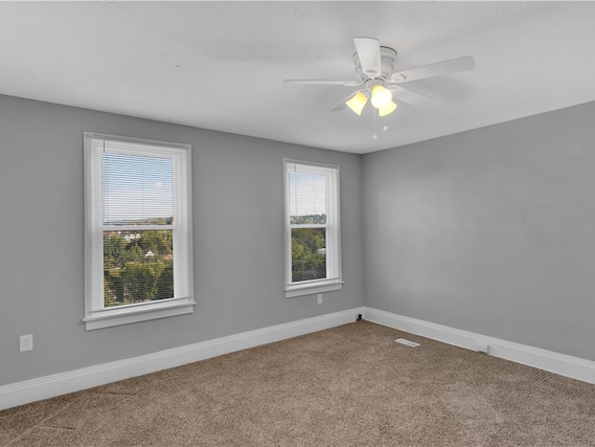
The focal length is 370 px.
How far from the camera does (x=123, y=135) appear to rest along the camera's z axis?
3296 mm

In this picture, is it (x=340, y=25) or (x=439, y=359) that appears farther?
(x=439, y=359)

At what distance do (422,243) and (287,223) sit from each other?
166cm

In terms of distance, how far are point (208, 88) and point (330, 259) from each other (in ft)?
9.56

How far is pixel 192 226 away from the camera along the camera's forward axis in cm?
367

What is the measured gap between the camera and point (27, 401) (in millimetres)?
2790

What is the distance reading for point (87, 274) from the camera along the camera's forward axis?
3.08 meters

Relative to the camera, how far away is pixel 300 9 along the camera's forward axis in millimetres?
1704

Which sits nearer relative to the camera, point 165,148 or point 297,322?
point 165,148

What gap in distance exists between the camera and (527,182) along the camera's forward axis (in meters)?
3.44

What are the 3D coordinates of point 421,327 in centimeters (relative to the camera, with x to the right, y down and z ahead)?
(149, 124, 436)

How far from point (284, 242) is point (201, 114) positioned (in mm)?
1756

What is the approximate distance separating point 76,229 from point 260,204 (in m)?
1.82

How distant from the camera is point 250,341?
13.1ft

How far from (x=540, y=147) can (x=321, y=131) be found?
6.79 feet

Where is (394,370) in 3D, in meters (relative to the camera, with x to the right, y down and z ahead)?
(0.89, 1.34, 3.35)

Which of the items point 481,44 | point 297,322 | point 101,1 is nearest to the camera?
point 101,1

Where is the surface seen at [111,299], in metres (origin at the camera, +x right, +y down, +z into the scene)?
(-1.64, 0.67, 3.26)

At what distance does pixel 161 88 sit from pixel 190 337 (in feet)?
7.59

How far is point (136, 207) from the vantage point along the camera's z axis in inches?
134

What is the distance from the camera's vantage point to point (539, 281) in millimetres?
3379

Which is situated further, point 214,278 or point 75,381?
point 214,278

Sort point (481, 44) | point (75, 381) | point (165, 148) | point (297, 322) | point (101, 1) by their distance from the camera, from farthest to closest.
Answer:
point (297, 322) > point (165, 148) > point (75, 381) > point (481, 44) > point (101, 1)
